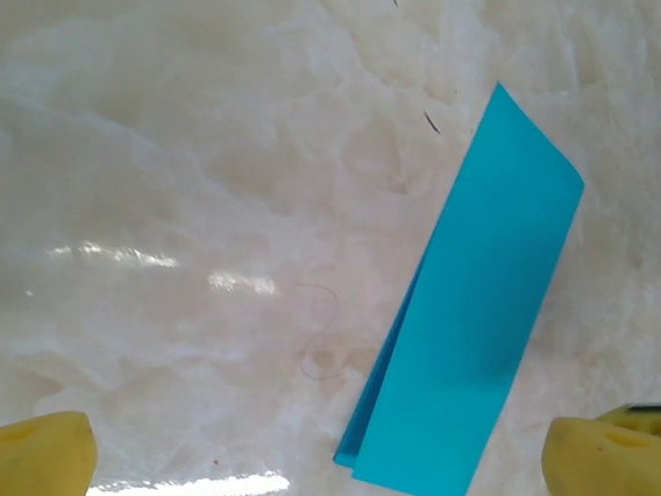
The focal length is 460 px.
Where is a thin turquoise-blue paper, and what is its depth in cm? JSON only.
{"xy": [438, 383], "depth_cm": 21.7}
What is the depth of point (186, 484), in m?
0.154
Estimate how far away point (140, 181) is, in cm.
13.4
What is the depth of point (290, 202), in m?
0.162
